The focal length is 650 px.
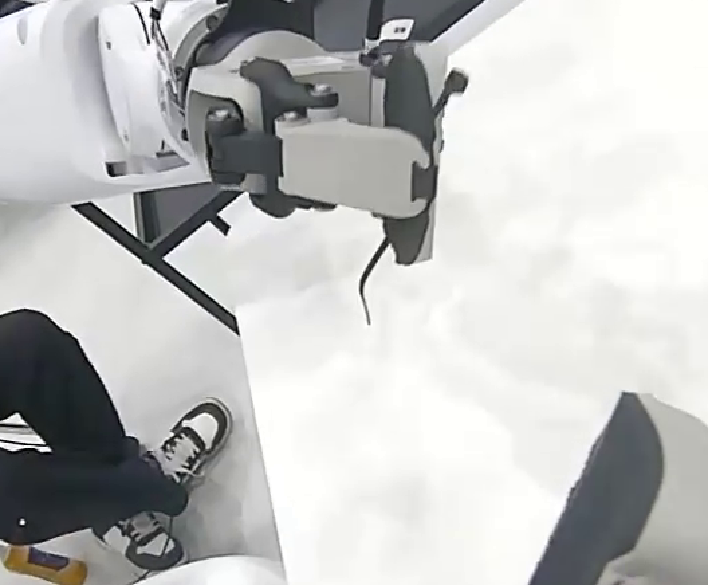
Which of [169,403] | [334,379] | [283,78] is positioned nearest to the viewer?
[283,78]

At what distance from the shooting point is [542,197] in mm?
405

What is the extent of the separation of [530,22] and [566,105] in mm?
92

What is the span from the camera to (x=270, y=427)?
424mm

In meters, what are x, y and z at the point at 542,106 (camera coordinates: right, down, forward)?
(0.121, -0.120, 0.438)

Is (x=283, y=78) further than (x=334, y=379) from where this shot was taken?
No

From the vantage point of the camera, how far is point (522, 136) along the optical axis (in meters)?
0.435

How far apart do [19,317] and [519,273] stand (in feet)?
2.631

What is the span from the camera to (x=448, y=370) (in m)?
0.378

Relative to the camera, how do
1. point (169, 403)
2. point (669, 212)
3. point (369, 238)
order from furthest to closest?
point (169, 403), point (369, 238), point (669, 212)

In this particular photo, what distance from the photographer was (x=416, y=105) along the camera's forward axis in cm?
22.1

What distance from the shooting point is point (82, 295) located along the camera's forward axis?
1.740 metres

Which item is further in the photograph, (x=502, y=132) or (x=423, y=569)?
(x=502, y=132)

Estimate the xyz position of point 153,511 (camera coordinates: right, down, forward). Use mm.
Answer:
(-334, 363, 1022)

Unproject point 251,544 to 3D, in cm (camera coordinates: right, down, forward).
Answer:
(-17.9, 43.4, 107.5)

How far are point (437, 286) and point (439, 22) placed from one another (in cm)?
59.3

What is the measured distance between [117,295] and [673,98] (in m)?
1.506

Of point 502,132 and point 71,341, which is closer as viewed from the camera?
point 502,132

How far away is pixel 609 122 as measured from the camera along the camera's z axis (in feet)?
1.332

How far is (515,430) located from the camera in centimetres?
34.1

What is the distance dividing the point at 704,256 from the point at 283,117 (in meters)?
0.235

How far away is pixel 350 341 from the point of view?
42.5cm

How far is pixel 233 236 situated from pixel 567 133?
27.1cm
